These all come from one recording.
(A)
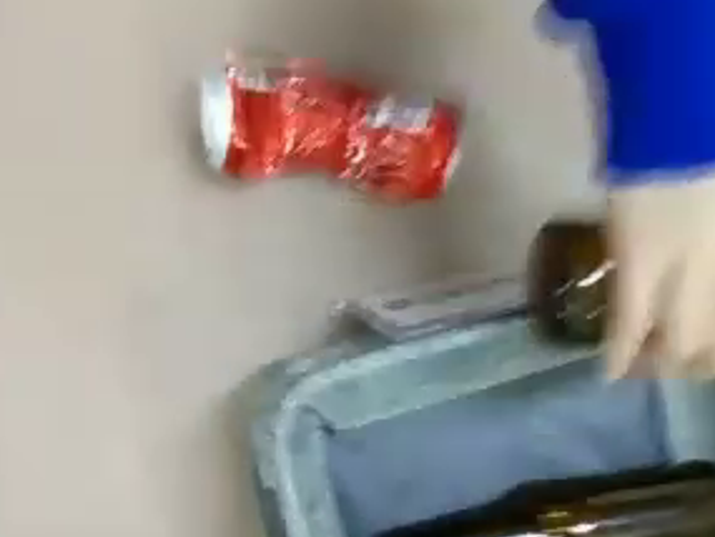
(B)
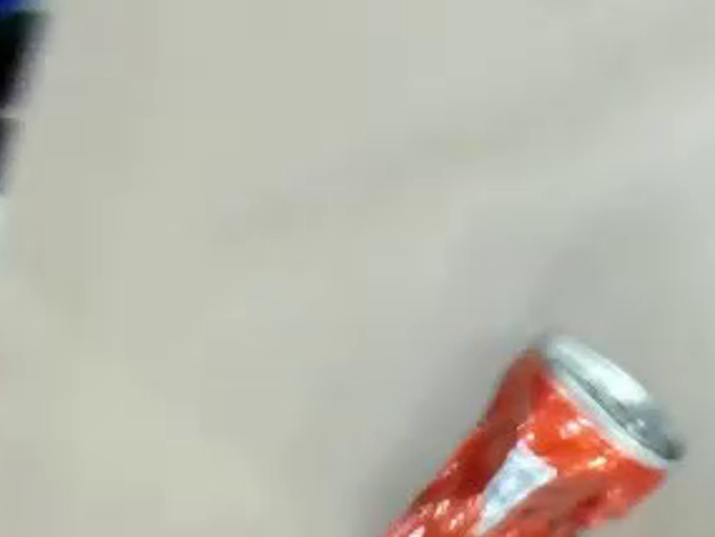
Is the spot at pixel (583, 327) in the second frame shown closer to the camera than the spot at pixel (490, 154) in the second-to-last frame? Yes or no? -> yes
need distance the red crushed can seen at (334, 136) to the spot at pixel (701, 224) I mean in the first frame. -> 18.5cm
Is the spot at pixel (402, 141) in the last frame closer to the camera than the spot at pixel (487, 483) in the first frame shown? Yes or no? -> yes
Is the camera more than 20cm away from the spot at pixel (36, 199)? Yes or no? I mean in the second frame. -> yes
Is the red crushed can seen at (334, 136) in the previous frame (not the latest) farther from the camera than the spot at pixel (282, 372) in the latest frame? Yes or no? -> yes
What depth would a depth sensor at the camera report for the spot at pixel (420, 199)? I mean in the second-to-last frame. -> 45.6cm
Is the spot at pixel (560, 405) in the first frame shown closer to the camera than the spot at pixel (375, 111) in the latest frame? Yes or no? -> no
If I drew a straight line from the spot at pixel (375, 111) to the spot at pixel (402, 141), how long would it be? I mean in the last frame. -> 1.4cm
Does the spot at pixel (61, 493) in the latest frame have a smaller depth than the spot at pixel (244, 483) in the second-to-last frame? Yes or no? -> yes
